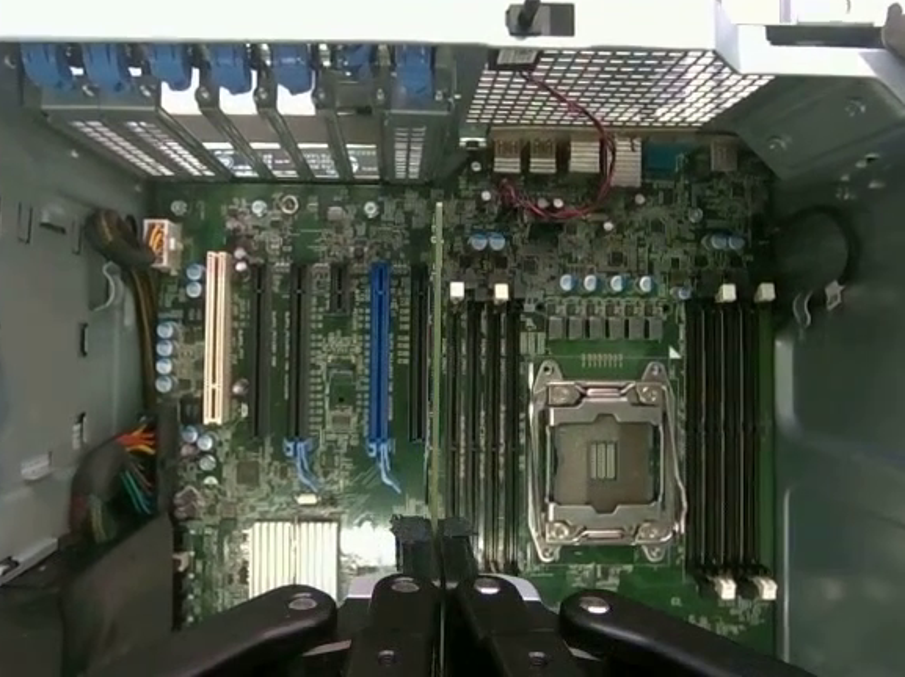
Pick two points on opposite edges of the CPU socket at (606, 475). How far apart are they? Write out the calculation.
Actual span ~ 8.2 cm
Endpoints: (606, 381), (606, 543)
Span in pixels = 543 - 381 = 162 px
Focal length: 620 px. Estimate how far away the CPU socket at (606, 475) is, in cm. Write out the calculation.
Depth = focal length * actual span / span in pixels = 620 * 8.2 / 162 = 31.4 cm
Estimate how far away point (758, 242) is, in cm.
32.5
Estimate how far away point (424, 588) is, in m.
0.101
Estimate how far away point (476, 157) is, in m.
0.321
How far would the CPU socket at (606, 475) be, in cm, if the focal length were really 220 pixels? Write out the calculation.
Depth = focal length * actual span / span in pixels = 220 * 8.2 / 162 = 11.1 cm
